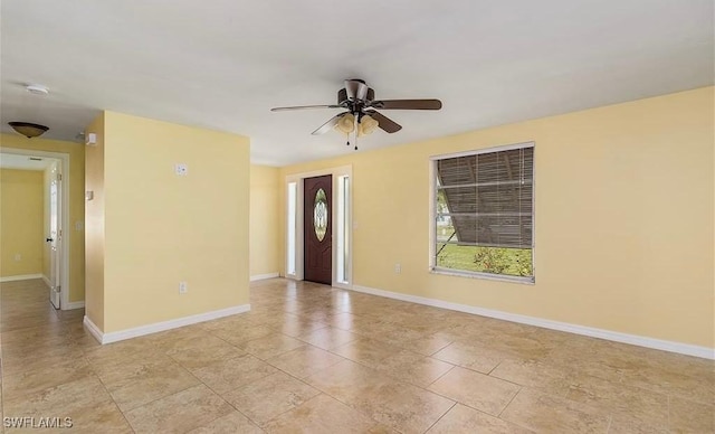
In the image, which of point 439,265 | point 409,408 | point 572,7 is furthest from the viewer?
point 439,265

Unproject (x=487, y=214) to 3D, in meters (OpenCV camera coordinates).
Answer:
(1.63, -0.03, 4.19)

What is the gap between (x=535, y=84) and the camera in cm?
276

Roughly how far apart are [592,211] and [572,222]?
0.67 feet

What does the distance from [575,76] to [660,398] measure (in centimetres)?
237

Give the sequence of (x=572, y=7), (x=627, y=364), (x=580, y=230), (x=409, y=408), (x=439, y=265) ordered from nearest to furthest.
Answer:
(x=572, y=7), (x=409, y=408), (x=627, y=364), (x=580, y=230), (x=439, y=265)

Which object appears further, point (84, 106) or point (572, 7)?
point (84, 106)

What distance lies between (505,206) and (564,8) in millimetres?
2594

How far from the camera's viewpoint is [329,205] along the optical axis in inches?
240

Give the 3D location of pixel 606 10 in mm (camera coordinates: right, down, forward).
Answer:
(1324, -1098, 1781)

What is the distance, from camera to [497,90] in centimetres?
287

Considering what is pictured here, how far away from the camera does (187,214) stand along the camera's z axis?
12.8ft

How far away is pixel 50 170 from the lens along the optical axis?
6098 mm

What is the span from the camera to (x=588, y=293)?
3426 mm

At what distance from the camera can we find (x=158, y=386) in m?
2.43

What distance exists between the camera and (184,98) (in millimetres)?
3008

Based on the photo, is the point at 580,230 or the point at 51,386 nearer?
the point at 51,386

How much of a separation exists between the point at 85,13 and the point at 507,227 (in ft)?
13.6

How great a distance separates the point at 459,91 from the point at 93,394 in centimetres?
361

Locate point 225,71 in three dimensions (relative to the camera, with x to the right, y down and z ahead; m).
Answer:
(-0.97, -1.07, 2.46)

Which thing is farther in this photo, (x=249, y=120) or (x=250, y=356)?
(x=249, y=120)

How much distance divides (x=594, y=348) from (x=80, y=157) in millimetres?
6579

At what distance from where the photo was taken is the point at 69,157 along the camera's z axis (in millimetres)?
4574
